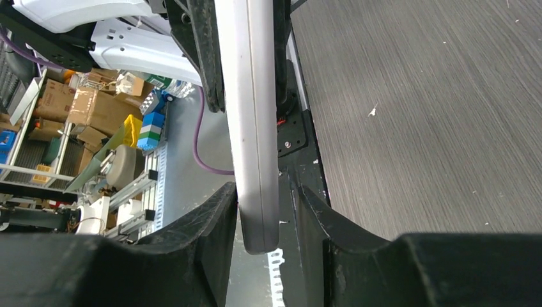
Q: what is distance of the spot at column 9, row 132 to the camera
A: Looks like 303.9 cm.
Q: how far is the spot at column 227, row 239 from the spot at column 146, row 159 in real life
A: About 85.9 cm apart.
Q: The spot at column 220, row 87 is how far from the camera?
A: It's about 10.0 cm away.
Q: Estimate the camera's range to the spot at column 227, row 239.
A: About 11.2 cm from the camera.
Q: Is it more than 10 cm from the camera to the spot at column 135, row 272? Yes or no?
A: No.
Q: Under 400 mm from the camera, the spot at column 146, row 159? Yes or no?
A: No.
